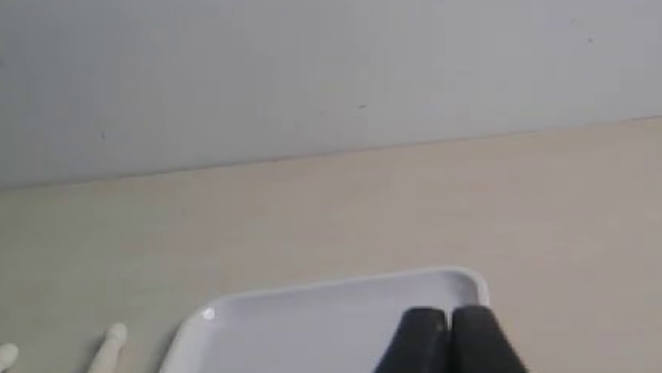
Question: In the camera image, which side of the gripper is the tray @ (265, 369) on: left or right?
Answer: left

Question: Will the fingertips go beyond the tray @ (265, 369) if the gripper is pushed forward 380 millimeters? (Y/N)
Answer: Y

